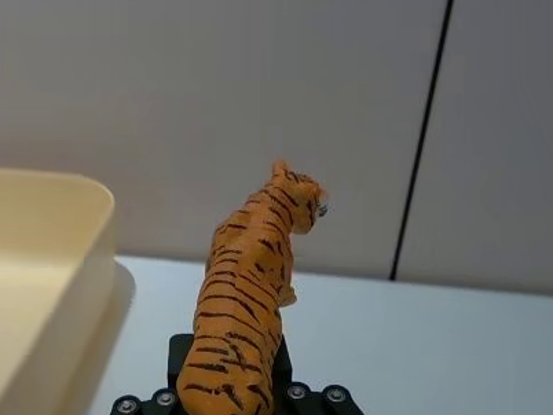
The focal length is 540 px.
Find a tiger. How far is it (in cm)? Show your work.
Pixel: (248, 305)
Opposite edges: (196, 300), (281, 319)
Apparent span = sqrt((281 - 196)**2 + (319 - 300)**2) = 87 px
True span ~ 2.5 cm
Depth = focal length * true span / apparent span = 540 * 2.5 / 87 = 15.5 cm
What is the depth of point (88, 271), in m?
0.32
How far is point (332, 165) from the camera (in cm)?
39.0
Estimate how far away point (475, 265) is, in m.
0.42
